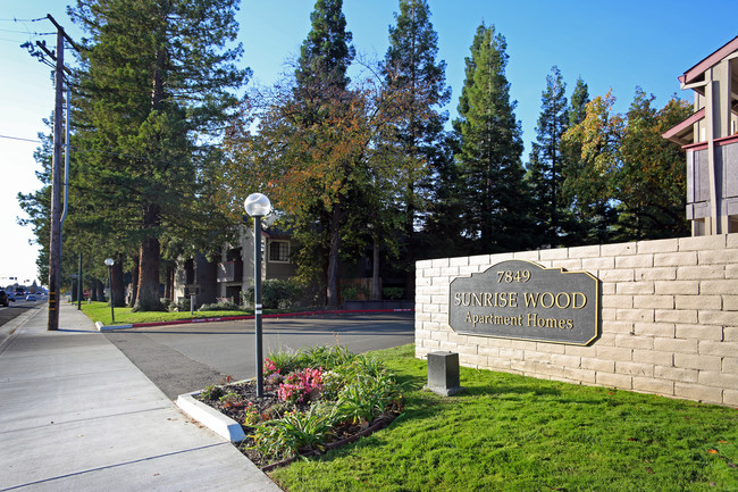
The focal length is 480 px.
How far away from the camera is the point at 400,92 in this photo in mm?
24672

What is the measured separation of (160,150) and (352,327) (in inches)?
565

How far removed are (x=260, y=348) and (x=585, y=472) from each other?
14.4ft

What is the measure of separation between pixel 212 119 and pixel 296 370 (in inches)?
780

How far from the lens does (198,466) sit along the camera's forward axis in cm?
466

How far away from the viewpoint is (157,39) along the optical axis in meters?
23.5

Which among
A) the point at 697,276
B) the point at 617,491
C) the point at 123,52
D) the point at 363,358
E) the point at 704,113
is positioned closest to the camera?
the point at 617,491

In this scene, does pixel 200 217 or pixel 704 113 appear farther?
pixel 200 217

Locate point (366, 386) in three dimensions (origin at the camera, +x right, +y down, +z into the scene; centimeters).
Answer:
(-4, 178, 602)

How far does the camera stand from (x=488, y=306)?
748cm

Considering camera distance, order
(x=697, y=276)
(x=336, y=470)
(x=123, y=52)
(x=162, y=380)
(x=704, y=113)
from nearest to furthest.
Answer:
(x=336, y=470) < (x=697, y=276) < (x=162, y=380) < (x=704, y=113) < (x=123, y=52)

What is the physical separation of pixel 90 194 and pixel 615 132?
82.9 ft

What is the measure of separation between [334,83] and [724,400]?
84.0ft

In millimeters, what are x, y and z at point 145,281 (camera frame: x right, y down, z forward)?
(-12061, 1903, 25797)

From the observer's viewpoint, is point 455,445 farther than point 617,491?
Yes

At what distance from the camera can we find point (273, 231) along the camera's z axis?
94.6 feet

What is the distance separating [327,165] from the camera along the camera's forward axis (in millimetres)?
22500

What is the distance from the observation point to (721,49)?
9.58 m

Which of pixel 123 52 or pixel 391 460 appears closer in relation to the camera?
pixel 391 460

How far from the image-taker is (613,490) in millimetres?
3490

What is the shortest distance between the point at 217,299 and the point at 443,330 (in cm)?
3165

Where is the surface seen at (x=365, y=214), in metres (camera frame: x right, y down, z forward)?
(-0.22, -1.77, 26.58)

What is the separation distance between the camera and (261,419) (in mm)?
5730
